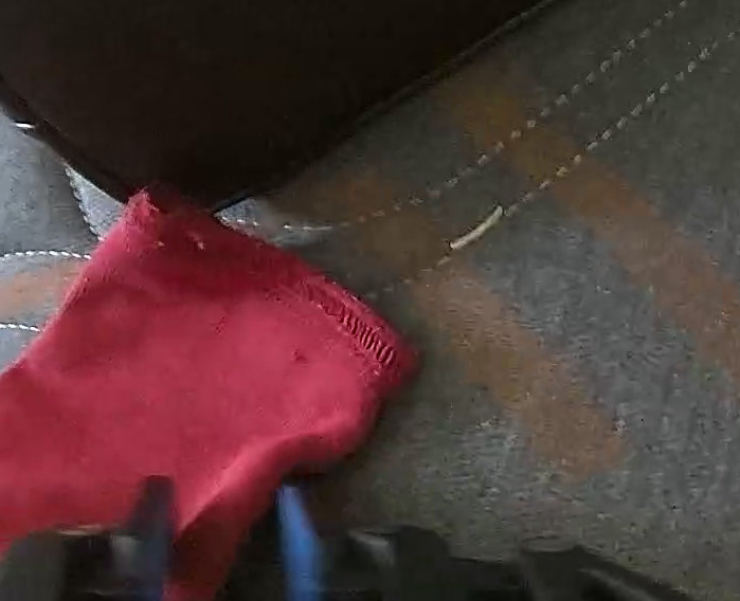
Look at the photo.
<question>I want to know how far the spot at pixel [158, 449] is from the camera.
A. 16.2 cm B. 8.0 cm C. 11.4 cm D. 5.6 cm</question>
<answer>A</answer>
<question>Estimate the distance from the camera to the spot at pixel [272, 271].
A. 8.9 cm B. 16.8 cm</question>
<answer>B</answer>
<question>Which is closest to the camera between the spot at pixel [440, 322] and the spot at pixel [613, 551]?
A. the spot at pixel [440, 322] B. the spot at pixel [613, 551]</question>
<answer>B</answer>
